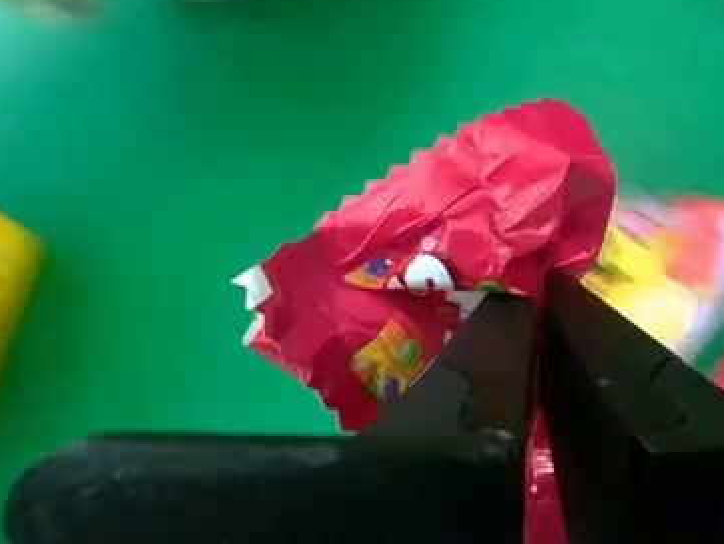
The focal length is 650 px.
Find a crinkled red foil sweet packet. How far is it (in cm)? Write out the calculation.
Location: (484, 215)
Opposite edges: (281, 364), (597, 141)
Size in pixels = sqrt((597 - 281)^2 + (364 - 141)^2) = 387 px
Actual size: about 6.2 cm
Distance = focal length * actual size / size in pixels = 650 * 6.2 / 387 = 10.4 cm
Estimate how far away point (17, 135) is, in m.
0.231
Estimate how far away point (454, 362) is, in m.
0.073
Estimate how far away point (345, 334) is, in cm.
10.3
